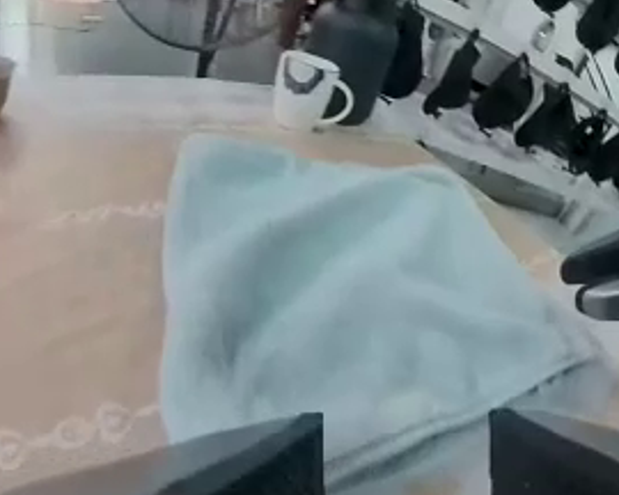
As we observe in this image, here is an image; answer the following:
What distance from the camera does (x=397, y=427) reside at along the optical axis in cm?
16.8

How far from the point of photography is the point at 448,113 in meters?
1.015

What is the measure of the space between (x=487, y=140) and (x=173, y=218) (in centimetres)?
116.7

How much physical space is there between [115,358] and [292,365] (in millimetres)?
94

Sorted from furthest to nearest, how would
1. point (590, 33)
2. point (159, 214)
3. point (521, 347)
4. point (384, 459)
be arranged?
point (590, 33) → point (159, 214) → point (521, 347) → point (384, 459)

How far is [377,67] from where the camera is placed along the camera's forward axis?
48.9 centimetres

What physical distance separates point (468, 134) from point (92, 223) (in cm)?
113.3

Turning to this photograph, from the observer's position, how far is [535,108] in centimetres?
93.8

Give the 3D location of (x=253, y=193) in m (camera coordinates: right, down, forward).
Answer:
(-0.047, -0.045, 0.295)

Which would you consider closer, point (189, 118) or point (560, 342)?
point (560, 342)

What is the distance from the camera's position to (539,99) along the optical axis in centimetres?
93.2

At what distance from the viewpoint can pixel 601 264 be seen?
210mm

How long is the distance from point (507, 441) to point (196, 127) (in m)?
0.424

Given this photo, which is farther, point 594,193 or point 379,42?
point 594,193

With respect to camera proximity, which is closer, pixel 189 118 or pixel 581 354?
pixel 581 354

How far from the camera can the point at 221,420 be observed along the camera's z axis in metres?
0.164

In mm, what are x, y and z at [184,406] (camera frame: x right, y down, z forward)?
(-64, 77, 165)

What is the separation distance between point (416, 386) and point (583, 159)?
1384mm

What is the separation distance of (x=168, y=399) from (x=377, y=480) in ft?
0.359

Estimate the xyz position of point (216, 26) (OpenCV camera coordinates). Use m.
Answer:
(-0.318, -0.674, 0.995)

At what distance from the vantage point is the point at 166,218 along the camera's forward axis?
25.6 cm

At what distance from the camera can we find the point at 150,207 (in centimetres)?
27.8

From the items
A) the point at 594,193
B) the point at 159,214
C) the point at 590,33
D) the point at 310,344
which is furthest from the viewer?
the point at 594,193
